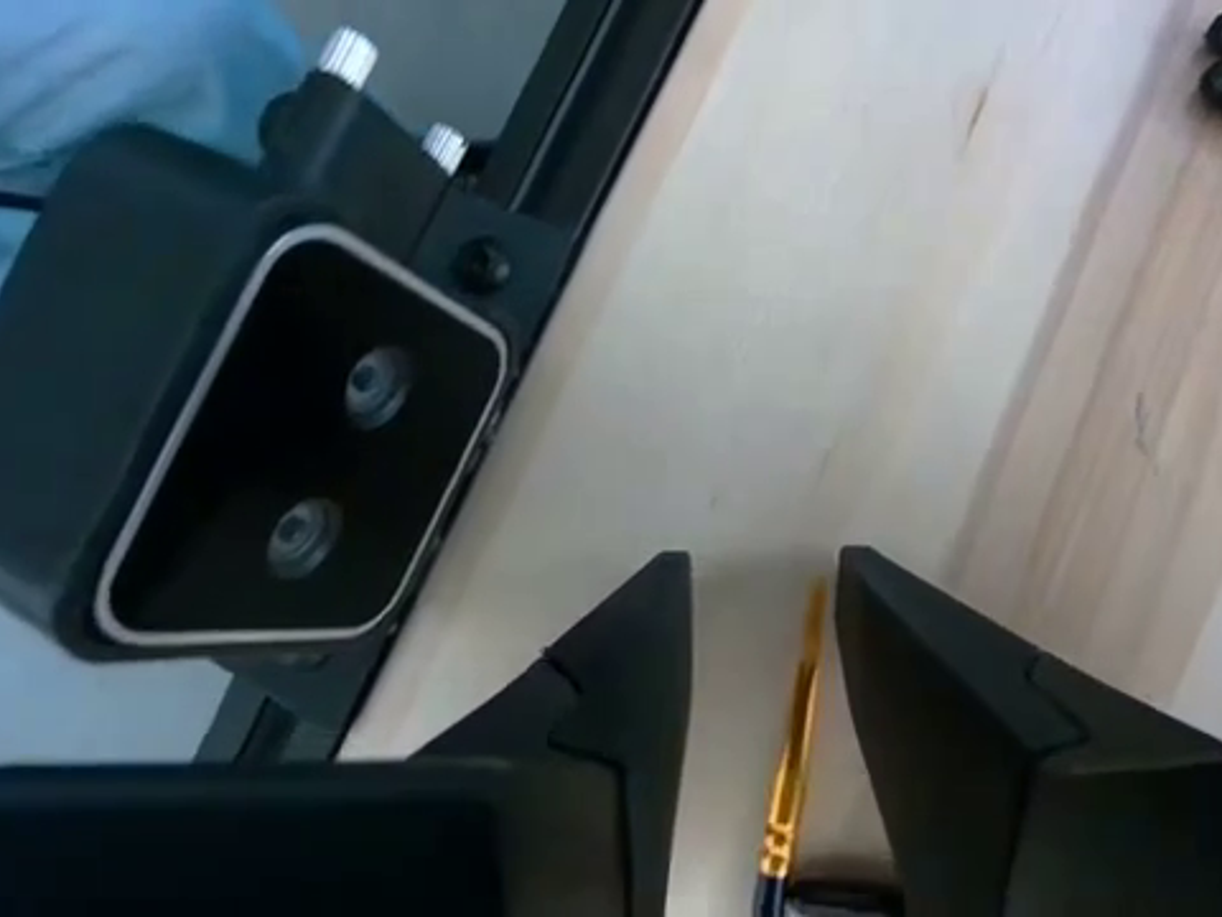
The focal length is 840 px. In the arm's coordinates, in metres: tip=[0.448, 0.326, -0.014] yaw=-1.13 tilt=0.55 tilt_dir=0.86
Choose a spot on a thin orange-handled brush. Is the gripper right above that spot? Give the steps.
Thin orange-handled brush: pixel (798, 739)
Spot straight below the gripper: (783, 596)
Offset right in the image ~ 0.003 m
Offset up in the image ~ -0.017 m
Image right, in the arm's axes = (cos(yaw), sin(yaw)) = (cos(-1.13), sin(-1.13)) = (0.427, -0.904)
Image up, in the arm's axes = (-sin(yaw), cos(yaw)) = (0.904, 0.427)
Move = offset right * image right + offset up * image up = 0.003 * (0.427, -0.904) + (-0.017) * (0.904, 0.427) = (-0.014, -0.010) m
Target = tip + move = (0.448, 0.326) + (-0.014, -0.010) = (0.434, 0.316) m
Length of the move = sqrt((-0.014)**2 + (-0.010)**2) = 0.017 m
Lined up (within 0.02 m)? 0.017 < 0.02, so yes
